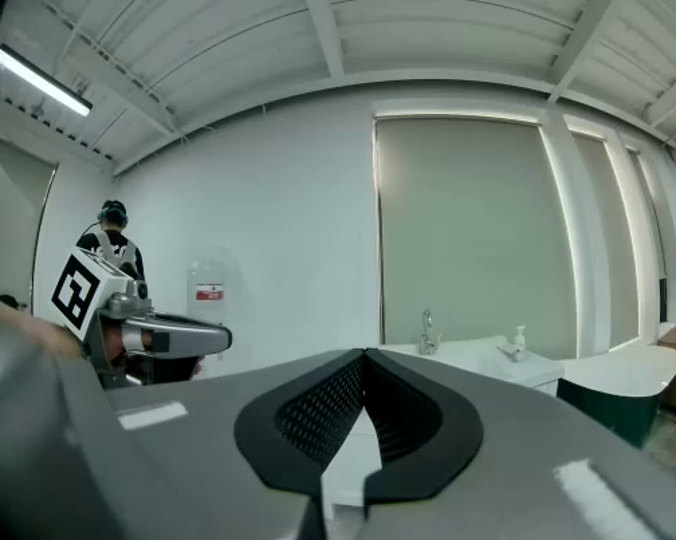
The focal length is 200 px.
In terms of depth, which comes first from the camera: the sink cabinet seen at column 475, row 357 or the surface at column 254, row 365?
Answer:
The sink cabinet seen at column 475, row 357.
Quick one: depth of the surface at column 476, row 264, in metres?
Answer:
1.149 metres.
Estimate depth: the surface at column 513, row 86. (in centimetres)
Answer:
95.1 centimetres.
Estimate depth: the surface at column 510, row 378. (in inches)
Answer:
23.6 inches.
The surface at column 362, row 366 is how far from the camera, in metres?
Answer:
0.109 metres.
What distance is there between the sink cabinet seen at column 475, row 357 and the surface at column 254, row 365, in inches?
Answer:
53.6 inches.
